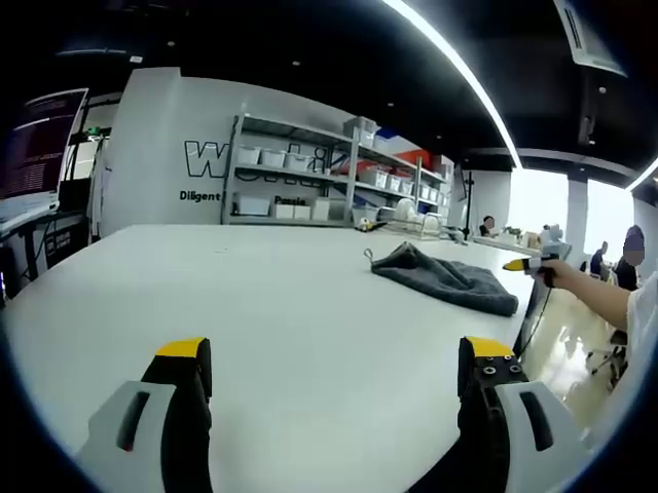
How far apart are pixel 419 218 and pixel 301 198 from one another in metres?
2.137

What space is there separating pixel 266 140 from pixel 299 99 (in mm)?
896

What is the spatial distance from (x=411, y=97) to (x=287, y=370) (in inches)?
147.28

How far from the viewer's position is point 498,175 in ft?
15.623

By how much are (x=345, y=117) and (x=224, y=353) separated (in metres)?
3.900

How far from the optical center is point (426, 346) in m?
0.207

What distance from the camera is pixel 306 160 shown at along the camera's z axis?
2.563 meters

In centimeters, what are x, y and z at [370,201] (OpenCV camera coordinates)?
(67.1, -79.8, 385.8)

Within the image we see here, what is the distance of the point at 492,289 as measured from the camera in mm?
344

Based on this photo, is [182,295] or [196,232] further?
[196,232]

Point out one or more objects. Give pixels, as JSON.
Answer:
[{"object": "towel", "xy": [442, 283]}]

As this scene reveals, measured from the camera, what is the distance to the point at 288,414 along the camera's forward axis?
4.43 inches

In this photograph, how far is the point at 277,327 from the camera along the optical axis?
226 millimetres

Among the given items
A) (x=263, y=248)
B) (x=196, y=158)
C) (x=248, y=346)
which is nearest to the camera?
(x=248, y=346)

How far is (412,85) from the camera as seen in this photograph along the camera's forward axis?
2.381 meters

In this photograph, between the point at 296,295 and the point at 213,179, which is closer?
the point at 296,295

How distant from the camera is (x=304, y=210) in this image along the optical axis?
9.113ft

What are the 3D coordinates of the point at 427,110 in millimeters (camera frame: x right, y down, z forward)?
(1639, -2371, 3015)
